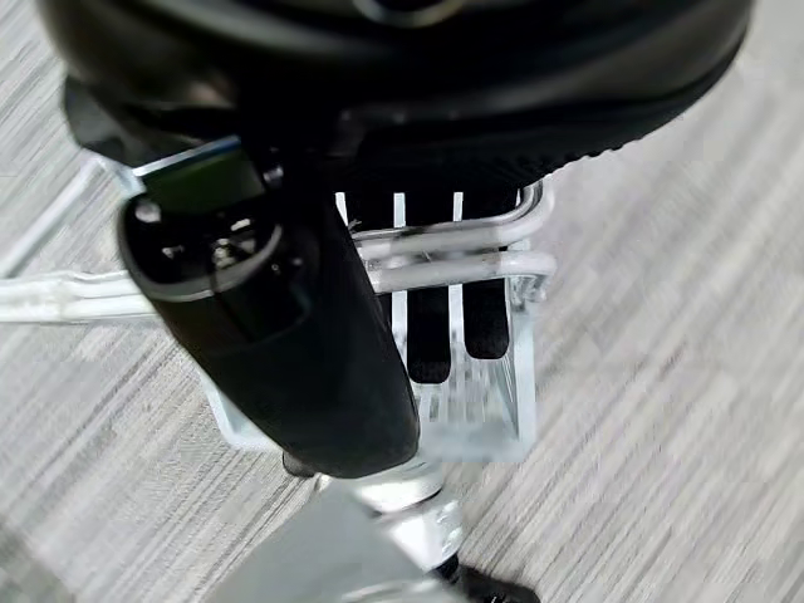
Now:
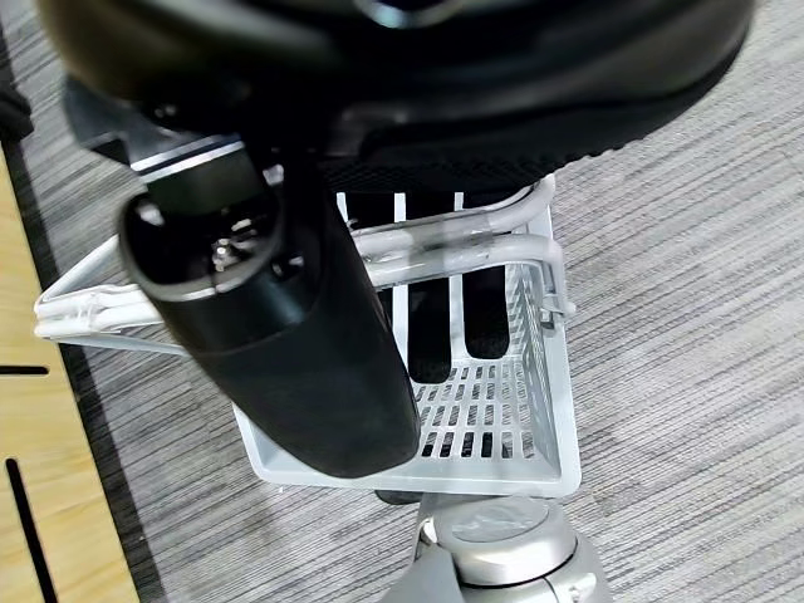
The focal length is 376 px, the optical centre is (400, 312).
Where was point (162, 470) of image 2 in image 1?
out of view
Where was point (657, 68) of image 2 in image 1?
on the gripper
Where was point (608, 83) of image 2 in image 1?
on the gripper
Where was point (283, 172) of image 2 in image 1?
on the gripper
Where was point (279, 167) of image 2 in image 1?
on the gripper
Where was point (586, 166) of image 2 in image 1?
hidden
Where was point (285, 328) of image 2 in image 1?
on the gripper
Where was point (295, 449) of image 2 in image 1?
on the gripper
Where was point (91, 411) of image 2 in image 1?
out of view
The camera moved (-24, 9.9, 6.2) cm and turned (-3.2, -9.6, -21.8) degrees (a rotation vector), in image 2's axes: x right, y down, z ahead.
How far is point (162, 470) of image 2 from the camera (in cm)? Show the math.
Same point in image 1: out of view, so can't triangulate
Estimated depth ≈ 62.2 cm
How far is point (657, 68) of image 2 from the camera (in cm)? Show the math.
Same point in image 1: it moves with the camera, so can't triangulate
Estimated depth ≈ 5.2 cm
